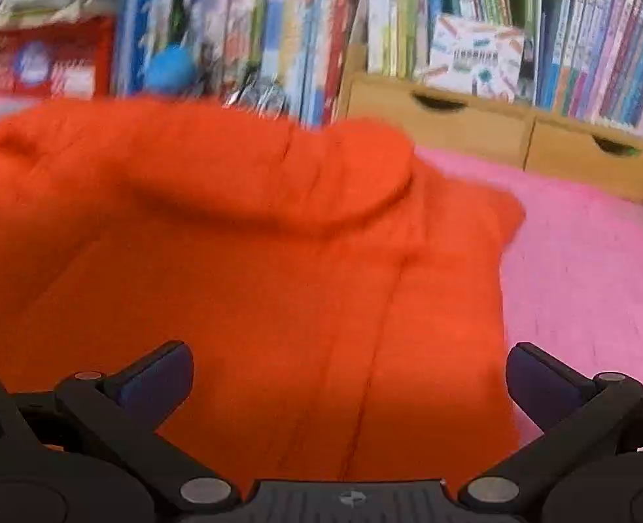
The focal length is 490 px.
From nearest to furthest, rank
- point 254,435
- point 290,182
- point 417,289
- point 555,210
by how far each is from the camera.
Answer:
point 254,435 < point 417,289 < point 290,182 < point 555,210

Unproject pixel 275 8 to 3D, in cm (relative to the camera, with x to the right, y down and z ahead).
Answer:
(-7.1, -35.9, 63.3)

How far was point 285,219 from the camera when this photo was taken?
28.9 centimetres

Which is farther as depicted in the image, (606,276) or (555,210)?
(555,210)

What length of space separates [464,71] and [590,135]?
0.596ft

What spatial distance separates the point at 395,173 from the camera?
0.327 metres

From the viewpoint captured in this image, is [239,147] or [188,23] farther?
[188,23]

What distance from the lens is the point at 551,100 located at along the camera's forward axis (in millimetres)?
558

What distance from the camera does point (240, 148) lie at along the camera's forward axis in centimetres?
30.3

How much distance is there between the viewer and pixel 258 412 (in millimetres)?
172

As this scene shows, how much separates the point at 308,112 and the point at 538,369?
0.612 metres

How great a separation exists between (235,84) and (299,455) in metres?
0.619

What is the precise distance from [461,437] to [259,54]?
630 mm

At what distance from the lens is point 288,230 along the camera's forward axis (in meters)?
0.290

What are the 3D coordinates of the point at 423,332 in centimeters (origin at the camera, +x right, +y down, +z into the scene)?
(4.7, 3.4, 22.5)

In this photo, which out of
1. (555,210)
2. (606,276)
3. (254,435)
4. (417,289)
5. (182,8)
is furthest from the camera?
(182,8)

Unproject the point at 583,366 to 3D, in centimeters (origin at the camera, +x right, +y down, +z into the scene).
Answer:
(14.8, 6.2, 24.7)

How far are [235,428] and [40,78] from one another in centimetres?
78.2

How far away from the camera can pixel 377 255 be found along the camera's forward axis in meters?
0.284

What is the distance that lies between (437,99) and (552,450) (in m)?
0.576

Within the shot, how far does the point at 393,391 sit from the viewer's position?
190mm

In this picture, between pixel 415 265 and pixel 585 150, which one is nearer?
pixel 415 265

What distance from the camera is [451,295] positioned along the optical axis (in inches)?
9.99
